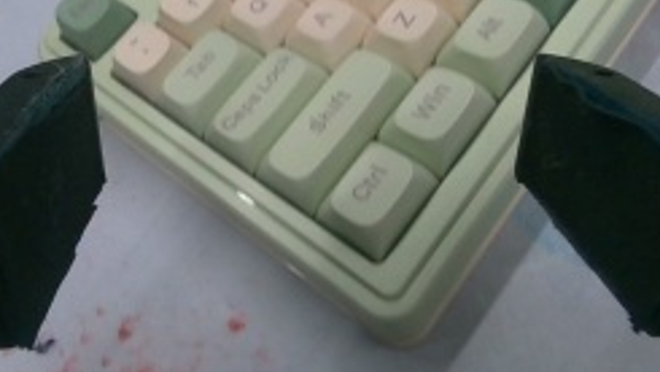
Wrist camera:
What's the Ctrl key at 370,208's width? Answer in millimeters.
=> 17 mm.
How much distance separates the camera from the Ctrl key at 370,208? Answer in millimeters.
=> 122 mm.
